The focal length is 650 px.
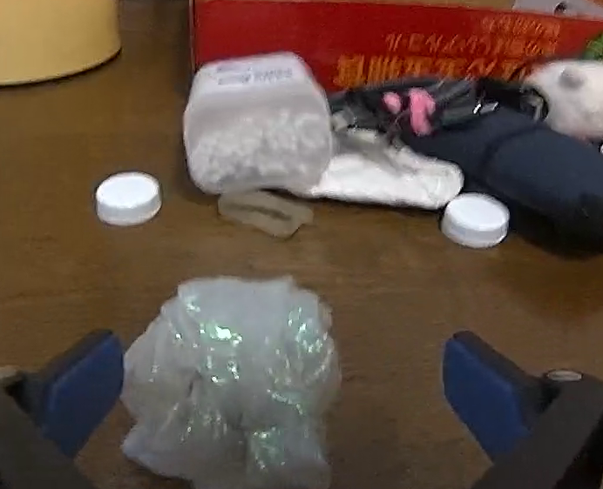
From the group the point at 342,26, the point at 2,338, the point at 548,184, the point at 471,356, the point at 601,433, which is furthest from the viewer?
the point at 342,26

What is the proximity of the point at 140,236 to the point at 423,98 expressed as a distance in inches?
5.82

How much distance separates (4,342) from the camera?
21.5 centimetres

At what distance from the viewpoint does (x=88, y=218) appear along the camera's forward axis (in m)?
0.283

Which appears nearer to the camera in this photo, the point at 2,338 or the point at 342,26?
the point at 2,338

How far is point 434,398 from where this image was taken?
0.677 ft

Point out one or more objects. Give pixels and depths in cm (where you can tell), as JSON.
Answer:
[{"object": "white container", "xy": [259, 131], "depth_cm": 27.9}, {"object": "crumpled clear plastic bag", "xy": [233, 397]}, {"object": "red cardboard box", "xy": [416, 36], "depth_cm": 38.2}]

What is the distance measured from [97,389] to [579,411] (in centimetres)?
9.1

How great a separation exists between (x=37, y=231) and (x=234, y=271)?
9.3cm

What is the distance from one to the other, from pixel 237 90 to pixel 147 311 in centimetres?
10.9

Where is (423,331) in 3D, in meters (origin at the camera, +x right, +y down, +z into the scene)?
(0.045, 0.032, 0.233)

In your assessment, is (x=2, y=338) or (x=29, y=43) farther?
(x=29, y=43)

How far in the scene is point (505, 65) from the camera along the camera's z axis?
15.71 inches

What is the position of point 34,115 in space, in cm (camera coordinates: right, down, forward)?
(-16.7, -7.9, 37.6)

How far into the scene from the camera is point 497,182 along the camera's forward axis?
0.284 m

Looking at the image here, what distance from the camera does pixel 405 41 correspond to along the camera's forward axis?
0.383 meters

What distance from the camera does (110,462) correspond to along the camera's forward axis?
179 millimetres

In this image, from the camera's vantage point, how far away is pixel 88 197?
11.73 inches
